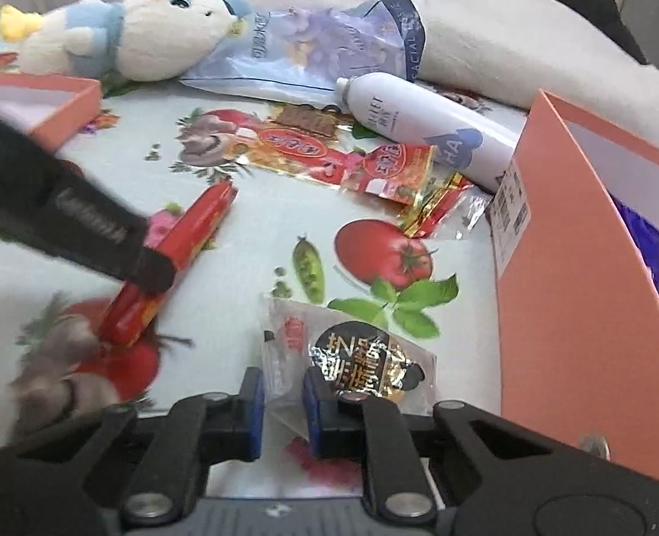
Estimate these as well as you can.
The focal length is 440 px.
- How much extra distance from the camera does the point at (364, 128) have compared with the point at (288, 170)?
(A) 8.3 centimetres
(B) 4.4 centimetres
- (A)
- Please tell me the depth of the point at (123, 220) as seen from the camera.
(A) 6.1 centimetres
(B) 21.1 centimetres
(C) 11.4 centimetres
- (C)
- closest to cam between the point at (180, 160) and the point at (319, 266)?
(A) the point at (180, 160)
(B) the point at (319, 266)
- (B)
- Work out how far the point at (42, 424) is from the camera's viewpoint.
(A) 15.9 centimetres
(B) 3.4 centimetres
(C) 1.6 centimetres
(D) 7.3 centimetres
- (A)
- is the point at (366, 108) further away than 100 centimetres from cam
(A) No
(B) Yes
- (A)
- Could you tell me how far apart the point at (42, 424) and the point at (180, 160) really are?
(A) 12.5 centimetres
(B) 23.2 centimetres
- (B)
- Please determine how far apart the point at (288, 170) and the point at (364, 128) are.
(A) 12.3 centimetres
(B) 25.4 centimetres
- (A)
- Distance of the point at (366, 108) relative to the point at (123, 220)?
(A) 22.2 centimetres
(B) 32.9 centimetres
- (B)
